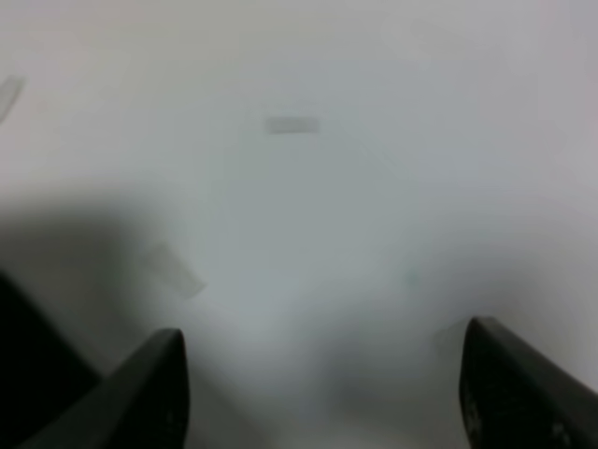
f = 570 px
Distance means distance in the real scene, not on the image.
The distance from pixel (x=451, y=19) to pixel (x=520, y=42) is 41 mm.
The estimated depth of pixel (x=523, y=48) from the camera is 321 mm.
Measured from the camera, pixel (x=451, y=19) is 320 mm away.
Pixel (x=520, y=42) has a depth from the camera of 322 mm.
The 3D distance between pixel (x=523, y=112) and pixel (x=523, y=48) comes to 41 mm.
